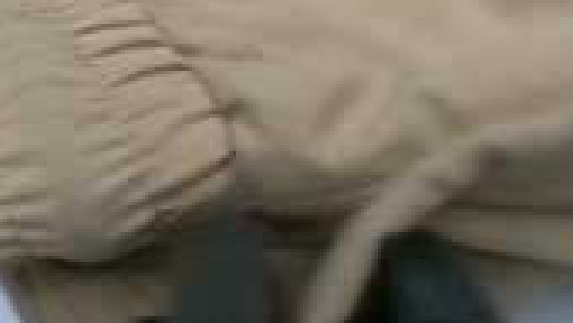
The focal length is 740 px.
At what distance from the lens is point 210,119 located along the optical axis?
0.104 m

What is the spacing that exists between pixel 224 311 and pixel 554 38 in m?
0.067

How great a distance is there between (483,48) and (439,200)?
28 millimetres

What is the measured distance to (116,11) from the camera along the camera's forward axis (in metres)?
0.125

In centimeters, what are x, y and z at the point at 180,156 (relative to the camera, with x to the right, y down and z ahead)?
(-1.5, 0.0, 10.0)

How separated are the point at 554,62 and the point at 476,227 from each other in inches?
1.01

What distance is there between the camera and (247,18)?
0.128 meters

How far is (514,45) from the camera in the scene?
0.111m

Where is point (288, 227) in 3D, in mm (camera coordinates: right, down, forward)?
(0, 10, 104)

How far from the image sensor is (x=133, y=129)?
10.2 centimetres

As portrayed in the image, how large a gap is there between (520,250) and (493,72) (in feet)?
0.084

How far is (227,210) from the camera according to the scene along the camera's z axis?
0.102 metres

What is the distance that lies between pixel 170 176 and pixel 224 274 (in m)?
0.019

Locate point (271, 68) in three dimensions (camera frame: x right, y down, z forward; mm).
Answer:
(-2, -13, 112)

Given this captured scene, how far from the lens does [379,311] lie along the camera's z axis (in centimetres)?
8.8

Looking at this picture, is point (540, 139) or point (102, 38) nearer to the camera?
point (540, 139)

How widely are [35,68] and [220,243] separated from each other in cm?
4.2

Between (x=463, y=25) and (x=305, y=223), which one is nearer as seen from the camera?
(x=305, y=223)

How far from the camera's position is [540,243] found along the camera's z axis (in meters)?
0.107

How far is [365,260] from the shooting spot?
0.295 ft

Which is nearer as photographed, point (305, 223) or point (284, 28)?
point (305, 223)
